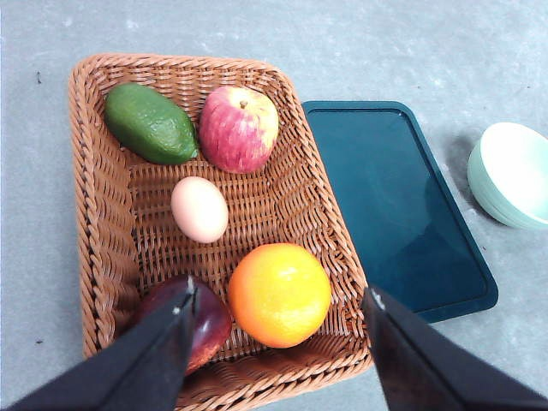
Input: Putting the green fruit @ [143, 119] and the apple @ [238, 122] in a lunchbox without changing their sideways order in the image, on which side does the apple end up: left or right?
Output: right
Input: To help a person at the camera spot the green fruit @ [143, 119], should I tell them it's right or left of the apple?
Output: left
Input: Is the basket @ [132, 244]'s pixel x-coordinate greater than half the image width?
Output: no
Input: Compared with the left side of the image, does the right side show more or less of the basket @ [132, 244]?
Output: less
